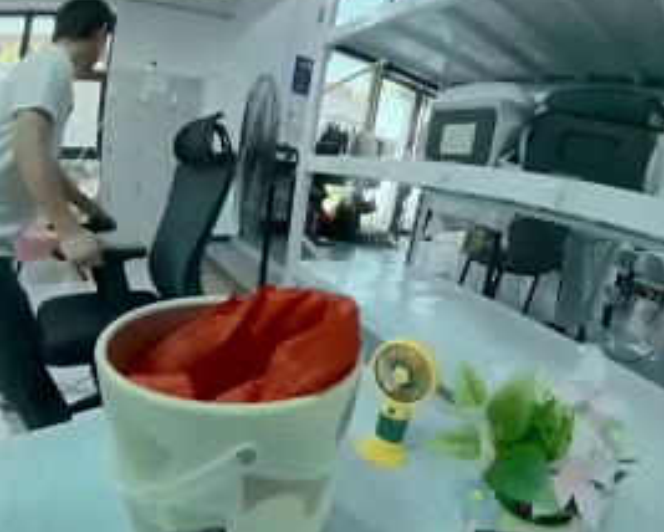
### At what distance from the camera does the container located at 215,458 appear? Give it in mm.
168 millimetres

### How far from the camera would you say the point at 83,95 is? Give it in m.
3.498 metres

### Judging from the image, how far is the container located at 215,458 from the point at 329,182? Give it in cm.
472.5 centimetres

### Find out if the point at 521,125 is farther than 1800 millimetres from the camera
no

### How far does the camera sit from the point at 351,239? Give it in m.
5.063 metres

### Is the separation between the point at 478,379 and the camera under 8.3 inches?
no

